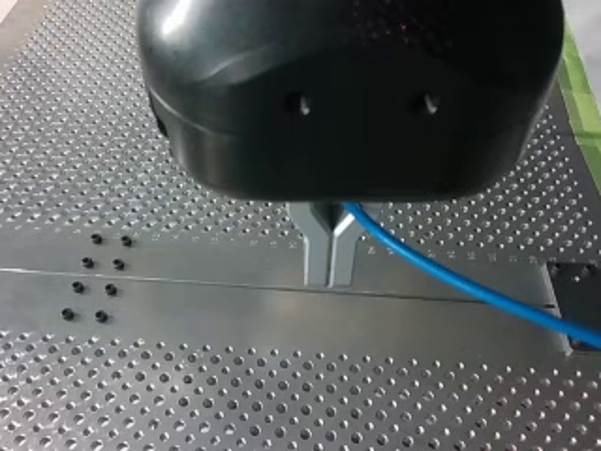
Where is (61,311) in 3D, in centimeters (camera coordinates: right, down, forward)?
(-21.7, 7.8, 51.2)

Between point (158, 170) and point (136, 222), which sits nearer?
point (136, 222)

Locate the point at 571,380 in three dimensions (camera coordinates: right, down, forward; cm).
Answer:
(23.0, 13.2, 48.8)

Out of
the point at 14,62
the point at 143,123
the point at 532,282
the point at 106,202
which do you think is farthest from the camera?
the point at 14,62

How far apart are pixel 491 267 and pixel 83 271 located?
397mm

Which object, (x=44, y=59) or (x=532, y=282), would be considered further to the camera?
(x=44, y=59)

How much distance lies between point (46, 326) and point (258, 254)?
8.05 inches

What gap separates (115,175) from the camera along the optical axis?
63.4 centimetres

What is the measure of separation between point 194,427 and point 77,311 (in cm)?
16.0

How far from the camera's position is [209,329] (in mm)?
505

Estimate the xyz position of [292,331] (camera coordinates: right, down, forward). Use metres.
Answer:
(-0.008, 0.095, 0.508)

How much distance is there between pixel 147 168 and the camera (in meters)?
0.646

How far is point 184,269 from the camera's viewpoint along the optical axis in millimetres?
550

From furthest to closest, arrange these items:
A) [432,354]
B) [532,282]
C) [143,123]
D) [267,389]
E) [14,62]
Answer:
[14,62]
[143,123]
[532,282]
[432,354]
[267,389]

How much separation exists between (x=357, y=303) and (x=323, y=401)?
10.4cm

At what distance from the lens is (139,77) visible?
29.95 inches

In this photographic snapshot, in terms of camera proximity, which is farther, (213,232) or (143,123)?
(143,123)

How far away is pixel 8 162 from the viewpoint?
2.104ft

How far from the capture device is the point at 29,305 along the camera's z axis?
1.692ft

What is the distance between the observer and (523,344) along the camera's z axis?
50.9 cm

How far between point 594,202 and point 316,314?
34.3 centimetres

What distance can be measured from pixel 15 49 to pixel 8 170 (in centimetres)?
25.2

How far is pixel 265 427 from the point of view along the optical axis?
447 mm
